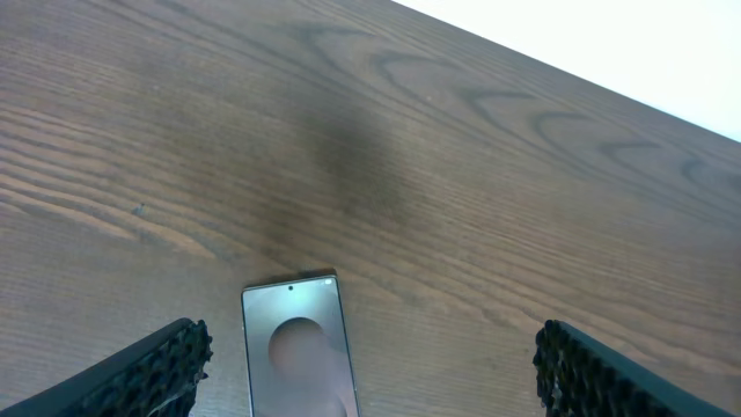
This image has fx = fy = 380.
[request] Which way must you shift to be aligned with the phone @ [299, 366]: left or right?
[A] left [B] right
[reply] A
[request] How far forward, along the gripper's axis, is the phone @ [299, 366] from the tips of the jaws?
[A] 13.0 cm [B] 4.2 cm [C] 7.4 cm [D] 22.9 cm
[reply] A
